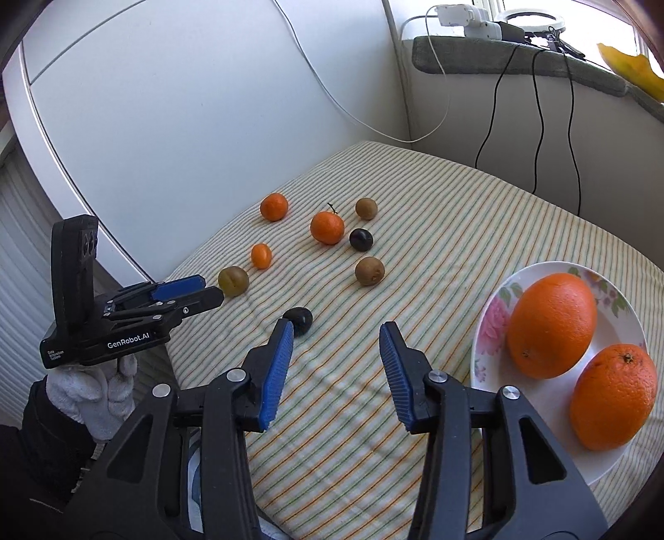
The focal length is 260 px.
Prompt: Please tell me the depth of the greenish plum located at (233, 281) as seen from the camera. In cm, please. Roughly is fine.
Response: About 25 cm

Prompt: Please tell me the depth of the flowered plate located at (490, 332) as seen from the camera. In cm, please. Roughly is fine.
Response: About 14 cm

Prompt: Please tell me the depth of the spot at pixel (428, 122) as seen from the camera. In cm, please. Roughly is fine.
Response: About 46 cm

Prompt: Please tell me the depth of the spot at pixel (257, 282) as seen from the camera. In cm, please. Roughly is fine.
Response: About 26 cm

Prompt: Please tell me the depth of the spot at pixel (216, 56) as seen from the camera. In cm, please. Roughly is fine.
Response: About 24 cm

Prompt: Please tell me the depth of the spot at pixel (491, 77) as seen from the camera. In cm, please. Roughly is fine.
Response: About 28 cm

